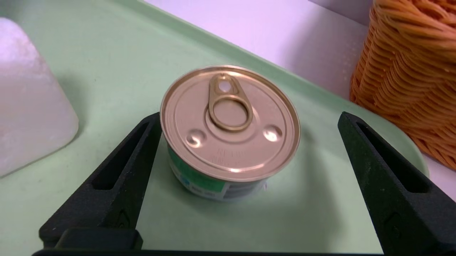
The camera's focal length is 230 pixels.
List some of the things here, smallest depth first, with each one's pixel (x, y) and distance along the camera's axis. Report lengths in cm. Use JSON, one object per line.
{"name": "white plastic object", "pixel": [37, 119], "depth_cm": 9.9}
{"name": "small tin can", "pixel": [227, 130], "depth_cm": 10.5}
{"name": "orange wicker basket", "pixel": [404, 74], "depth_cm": 12.4}
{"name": "green tray", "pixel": [115, 61], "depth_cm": 16.3}

